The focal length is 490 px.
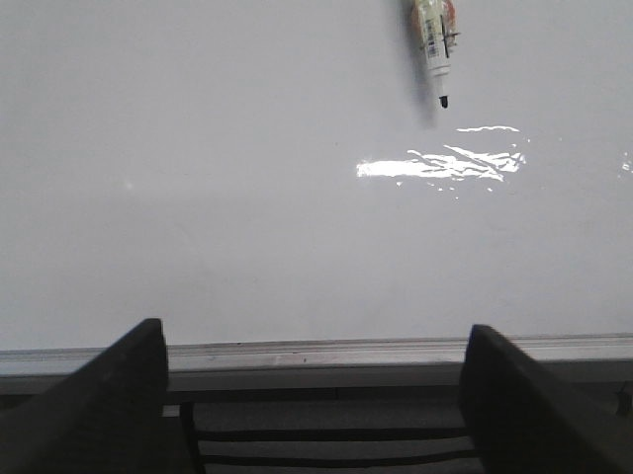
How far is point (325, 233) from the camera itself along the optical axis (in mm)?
348

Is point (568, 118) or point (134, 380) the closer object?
point (134, 380)

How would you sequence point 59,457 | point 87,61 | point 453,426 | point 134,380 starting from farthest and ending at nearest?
1. point 453,426
2. point 87,61
3. point 134,380
4. point 59,457

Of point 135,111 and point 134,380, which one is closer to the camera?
point 134,380

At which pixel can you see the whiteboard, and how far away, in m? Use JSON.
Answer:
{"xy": [246, 226], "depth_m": 0.348}

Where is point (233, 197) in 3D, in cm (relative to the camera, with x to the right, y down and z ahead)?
(-5.9, -1.5, 34.7)

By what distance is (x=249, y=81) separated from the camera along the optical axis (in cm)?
34.1

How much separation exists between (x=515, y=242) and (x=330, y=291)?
13.6cm

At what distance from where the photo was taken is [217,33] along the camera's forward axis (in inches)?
13.35

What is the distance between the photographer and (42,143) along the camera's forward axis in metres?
0.343

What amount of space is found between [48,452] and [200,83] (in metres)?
0.308

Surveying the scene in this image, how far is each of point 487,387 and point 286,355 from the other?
0.883 feet

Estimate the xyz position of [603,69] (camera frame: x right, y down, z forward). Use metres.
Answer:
(0.197, -0.102, 0.339)

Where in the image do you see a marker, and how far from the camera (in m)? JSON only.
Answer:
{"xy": [435, 40], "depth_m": 0.319}

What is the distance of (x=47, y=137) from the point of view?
343 mm

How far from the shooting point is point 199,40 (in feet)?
1.114

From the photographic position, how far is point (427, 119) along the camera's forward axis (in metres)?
0.343

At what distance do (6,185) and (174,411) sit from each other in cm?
23.7

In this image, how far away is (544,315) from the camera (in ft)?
1.156
